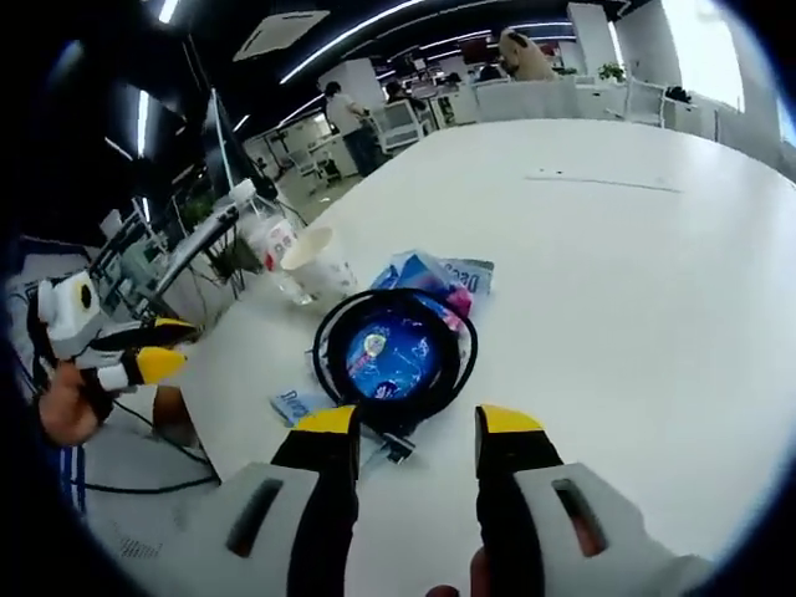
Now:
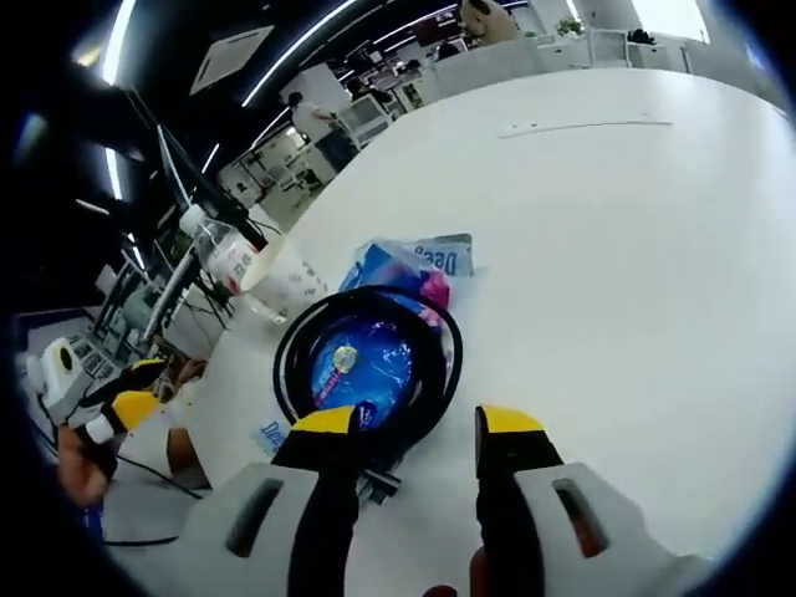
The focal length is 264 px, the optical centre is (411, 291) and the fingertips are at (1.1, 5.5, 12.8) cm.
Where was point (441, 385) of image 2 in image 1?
[454, 376]
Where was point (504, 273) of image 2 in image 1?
[515, 298]
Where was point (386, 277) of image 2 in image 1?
[420, 284]
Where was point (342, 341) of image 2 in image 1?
[373, 330]
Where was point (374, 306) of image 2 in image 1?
[406, 306]
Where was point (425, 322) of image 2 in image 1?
[447, 326]
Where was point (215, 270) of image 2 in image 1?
[254, 245]
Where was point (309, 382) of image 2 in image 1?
[344, 360]
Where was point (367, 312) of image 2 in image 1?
[399, 310]
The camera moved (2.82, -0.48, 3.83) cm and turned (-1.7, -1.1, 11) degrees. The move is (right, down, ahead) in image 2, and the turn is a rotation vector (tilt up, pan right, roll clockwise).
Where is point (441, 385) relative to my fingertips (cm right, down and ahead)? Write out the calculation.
Same point in image 1: (454, 376)
Lens distortion: too large to triangulate
Depth by eye ≈ 13.0 cm
Right of the camera ≈ 1.6 cm
Down from the camera ≈ 4.9 cm
From the fingertips = (right, down, depth) - fingertips = (1.6, 4.9, 13.0) - (1.1, 5.5, 12.8) = (0.5, -0.6, 0.2) cm
Between the fingers? yes
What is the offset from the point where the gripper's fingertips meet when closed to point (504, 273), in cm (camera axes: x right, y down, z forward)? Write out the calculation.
Same point in image 1: (515, 298)
Lens distortion: too large to triangulate
Depth by eye ≈ 18.1 cm
Right of the camera ≈ 6.7 cm
Down from the camera ≈ -1.3 cm
From the fingertips = (right, down, depth) - fingertips = (6.7, -1.3, 18.1) - (1.1, 5.5, 12.8) = (5.6, -6.8, 5.3) cm
Between the fingers? no
